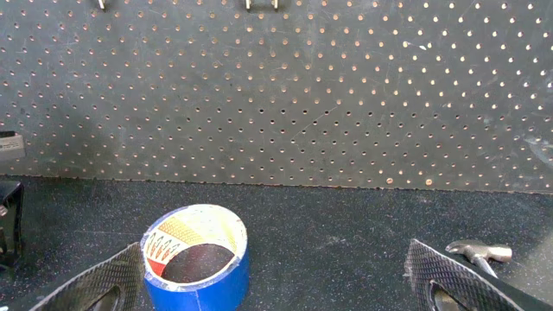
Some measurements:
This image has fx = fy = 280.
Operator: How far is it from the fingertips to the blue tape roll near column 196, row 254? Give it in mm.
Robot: 211 millimeters away.
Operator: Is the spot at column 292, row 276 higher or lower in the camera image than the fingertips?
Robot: In the camera image, the spot at column 292, row 276 appears lower than the fingertips.
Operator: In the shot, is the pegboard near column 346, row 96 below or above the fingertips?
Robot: In the shot, the pegboard near column 346, row 96 is above the fingertips.
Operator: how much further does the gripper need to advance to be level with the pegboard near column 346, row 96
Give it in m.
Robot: About 0.245 meters along the axis.
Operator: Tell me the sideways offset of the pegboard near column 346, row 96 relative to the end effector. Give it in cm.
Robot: That's 7.6 centimeters right.
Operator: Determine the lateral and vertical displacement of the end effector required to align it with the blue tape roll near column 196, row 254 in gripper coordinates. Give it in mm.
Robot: It's 81 millimeters left and 145 millimeters down in the gripper's frame.
